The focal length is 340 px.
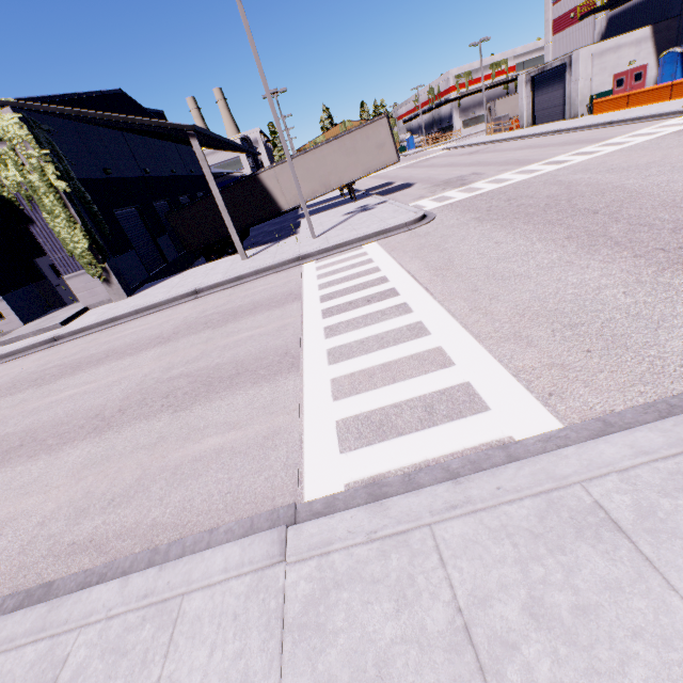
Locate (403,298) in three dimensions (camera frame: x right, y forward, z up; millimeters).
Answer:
(1387, 7586, 960)

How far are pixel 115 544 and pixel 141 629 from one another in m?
1.51

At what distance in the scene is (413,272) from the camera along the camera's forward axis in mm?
8820

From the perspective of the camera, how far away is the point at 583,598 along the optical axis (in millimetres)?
2137

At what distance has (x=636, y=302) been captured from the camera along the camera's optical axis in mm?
5047

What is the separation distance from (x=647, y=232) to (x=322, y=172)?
1866 cm

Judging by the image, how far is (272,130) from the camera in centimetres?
7744

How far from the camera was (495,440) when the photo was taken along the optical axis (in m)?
3.66

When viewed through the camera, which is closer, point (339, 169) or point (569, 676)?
point (569, 676)

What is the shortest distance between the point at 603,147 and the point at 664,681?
68.9 feet

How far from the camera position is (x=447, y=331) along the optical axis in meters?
5.86

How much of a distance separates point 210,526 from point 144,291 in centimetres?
1525

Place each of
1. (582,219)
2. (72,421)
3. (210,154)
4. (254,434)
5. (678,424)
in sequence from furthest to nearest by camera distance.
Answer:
(210,154) → (582,219) → (72,421) → (254,434) → (678,424)

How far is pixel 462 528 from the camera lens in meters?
2.70

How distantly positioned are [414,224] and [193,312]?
872 cm

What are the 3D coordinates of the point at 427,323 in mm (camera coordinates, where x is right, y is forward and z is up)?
(1580, 6281, 324)

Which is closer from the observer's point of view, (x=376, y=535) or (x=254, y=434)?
(x=376, y=535)

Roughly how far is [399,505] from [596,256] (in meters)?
6.58

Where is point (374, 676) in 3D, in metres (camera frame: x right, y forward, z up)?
(0.20, 2.10, -2.06)

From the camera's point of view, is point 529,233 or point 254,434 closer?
point 254,434

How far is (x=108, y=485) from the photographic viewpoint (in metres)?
4.85

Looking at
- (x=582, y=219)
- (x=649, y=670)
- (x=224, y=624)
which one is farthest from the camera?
(x=582, y=219)

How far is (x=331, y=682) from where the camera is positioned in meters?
2.13
